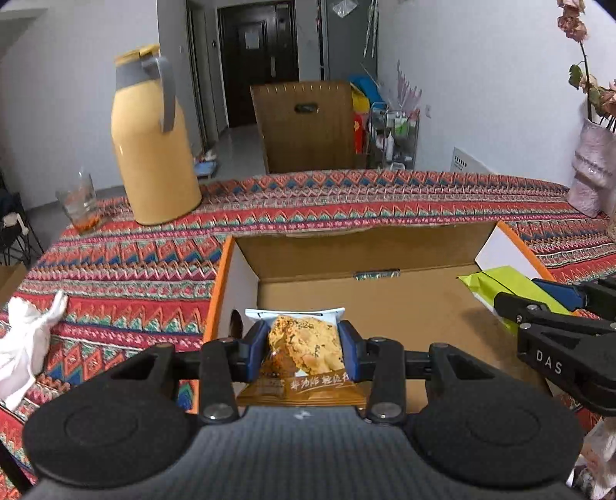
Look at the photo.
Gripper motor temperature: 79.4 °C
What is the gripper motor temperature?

The gripper motor temperature is 79.4 °C.

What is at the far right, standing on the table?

A vase with flowers.

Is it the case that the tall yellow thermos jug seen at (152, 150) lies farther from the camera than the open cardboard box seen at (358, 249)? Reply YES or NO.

YES.

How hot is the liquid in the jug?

Can't tell from the photo.

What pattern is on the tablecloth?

Colourful geometric bands with zigzags and triangles.

